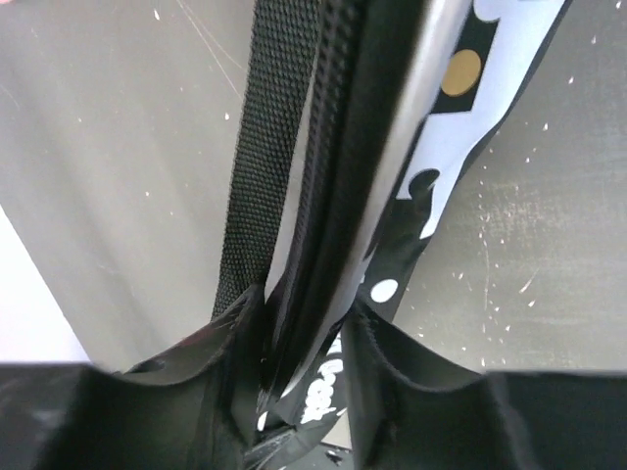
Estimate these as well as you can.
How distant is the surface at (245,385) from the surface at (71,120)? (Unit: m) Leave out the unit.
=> 0.411
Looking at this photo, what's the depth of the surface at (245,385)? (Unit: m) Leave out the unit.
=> 0.100
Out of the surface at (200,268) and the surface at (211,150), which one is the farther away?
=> surface at (200,268)
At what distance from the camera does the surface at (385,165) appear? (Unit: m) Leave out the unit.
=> 0.082
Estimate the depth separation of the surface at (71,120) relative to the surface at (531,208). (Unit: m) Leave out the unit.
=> 0.203
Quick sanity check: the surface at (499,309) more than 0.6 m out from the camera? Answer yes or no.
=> No
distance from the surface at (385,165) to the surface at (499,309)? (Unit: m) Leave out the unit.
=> 0.180
